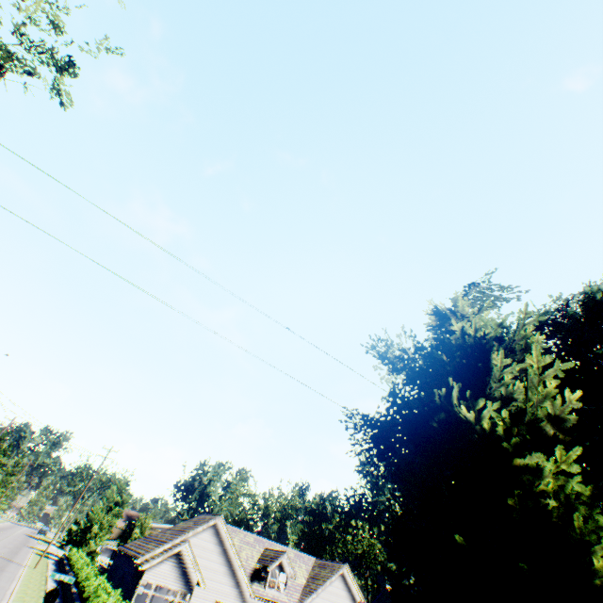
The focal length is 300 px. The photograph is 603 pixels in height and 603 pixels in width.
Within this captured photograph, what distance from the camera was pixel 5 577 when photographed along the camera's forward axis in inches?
933

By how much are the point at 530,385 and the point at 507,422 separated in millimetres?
757

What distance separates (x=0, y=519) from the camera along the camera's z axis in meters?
79.8

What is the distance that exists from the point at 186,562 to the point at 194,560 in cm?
73

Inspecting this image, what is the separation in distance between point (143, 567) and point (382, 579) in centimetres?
2315

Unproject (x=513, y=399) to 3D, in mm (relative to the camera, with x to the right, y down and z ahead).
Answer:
(4011, 1841, 5691)

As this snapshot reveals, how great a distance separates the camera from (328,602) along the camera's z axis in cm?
2925

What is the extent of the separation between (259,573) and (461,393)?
3325cm

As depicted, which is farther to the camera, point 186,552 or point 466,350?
point 186,552

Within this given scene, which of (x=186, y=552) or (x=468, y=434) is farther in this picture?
(x=186, y=552)

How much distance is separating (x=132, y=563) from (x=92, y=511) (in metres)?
57.7

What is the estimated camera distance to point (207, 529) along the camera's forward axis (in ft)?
87.4

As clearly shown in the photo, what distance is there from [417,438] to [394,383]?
6319mm

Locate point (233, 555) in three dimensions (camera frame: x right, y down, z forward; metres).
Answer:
(-6.06, 22.54, 26.77)

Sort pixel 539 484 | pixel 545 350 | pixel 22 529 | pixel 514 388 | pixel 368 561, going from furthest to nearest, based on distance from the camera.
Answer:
pixel 22 529 > pixel 368 561 > pixel 545 350 > pixel 514 388 > pixel 539 484

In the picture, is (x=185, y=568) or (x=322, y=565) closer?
(x=185, y=568)

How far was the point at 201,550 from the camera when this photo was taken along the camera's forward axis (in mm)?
25656

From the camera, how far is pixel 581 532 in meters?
3.58

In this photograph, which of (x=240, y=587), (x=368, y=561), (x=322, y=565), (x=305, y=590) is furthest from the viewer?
(x=368, y=561)

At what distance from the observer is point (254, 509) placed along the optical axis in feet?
247

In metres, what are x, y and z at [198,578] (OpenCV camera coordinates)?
(-8.02, 21.57, 23.44)

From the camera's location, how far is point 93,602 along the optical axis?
56.4 feet

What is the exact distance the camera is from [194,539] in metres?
25.8
